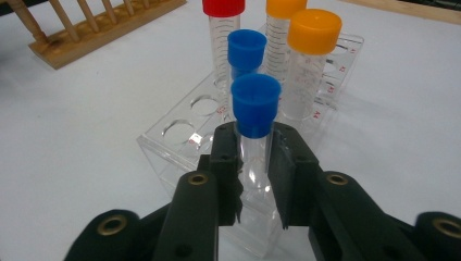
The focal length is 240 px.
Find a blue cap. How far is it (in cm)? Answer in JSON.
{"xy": [254, 89], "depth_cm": 6.5}
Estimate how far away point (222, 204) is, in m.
0.079
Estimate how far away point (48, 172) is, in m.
0.203
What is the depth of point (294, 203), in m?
0.077
